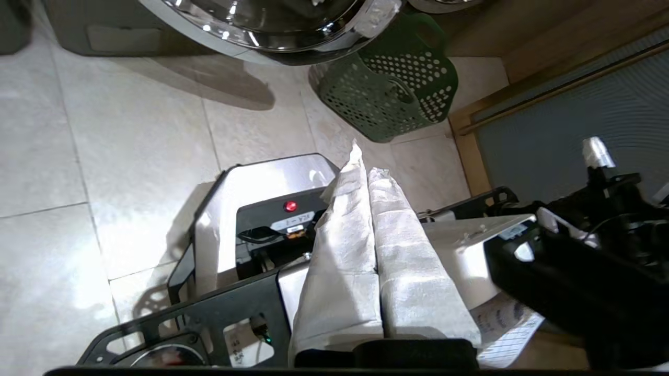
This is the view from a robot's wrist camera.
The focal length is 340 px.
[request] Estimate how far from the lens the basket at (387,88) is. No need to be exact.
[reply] around 100 cm
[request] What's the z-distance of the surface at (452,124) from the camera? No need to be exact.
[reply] around 152 cm
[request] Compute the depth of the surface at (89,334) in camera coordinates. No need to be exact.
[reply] around 82 cm
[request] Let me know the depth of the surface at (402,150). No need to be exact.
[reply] around 139 cm
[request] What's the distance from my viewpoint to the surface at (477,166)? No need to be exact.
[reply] around 147 cm
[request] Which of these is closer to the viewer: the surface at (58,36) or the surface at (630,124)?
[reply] the surface at (58,36)
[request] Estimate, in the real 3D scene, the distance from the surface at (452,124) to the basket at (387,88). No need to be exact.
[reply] around 64 cm
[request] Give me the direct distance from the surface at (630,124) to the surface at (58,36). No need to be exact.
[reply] around 162 cm
